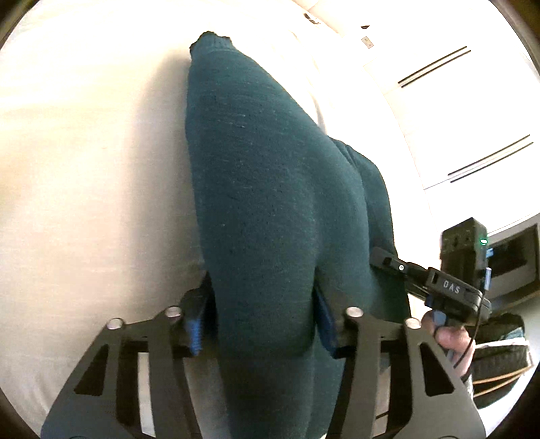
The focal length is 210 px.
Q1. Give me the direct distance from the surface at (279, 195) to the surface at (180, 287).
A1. 2.8 inches

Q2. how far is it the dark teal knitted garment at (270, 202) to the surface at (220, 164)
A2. 1.2 inches

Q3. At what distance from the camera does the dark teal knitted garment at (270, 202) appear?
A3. 3.8 inches

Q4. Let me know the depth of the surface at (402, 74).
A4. 59.4 inches

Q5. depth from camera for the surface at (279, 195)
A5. 3.9 inches

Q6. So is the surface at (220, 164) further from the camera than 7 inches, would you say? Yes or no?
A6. no

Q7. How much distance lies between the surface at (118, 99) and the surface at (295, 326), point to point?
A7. 6.9 inches

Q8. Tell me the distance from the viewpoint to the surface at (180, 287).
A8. 4.0 inches

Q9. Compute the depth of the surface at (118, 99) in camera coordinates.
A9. 4.0 inches

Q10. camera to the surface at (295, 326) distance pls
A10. 3.4 inches

